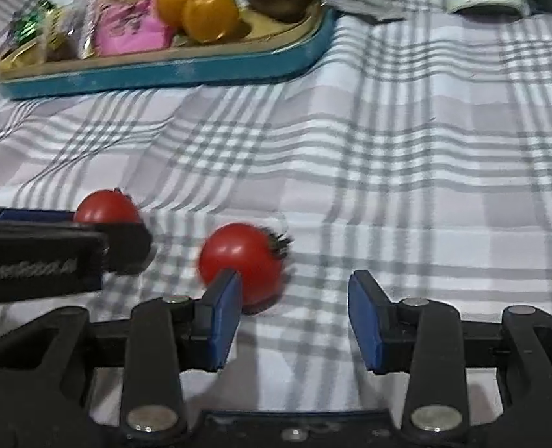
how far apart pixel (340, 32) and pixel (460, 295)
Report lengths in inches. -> Roughly 8.4 in in a straight line.
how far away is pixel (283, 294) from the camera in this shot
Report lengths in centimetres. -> 19.9 cm or so.
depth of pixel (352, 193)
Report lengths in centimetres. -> About 23.0 cm from the camera.
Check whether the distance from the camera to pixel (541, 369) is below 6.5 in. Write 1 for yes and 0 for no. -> 1
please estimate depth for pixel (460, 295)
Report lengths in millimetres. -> Roughly 181 mm.
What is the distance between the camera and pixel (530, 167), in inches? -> About 8.6 in.
